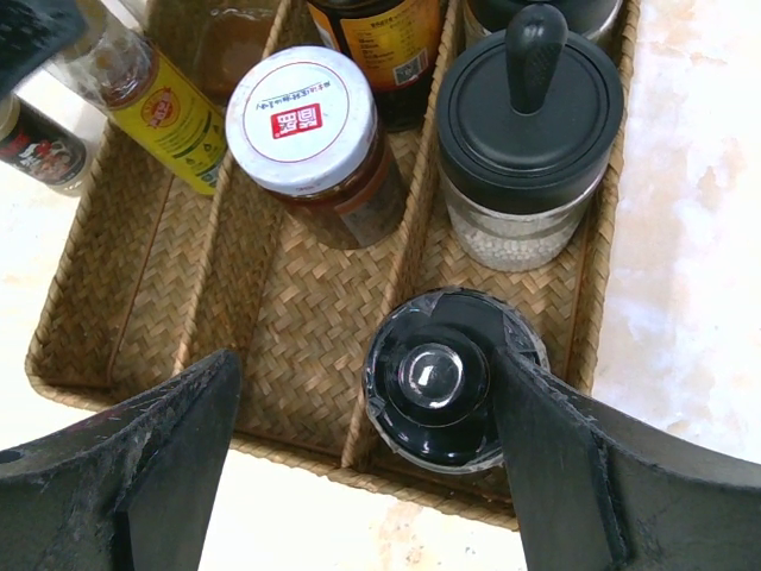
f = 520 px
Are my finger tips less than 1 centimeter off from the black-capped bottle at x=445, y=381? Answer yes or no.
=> no
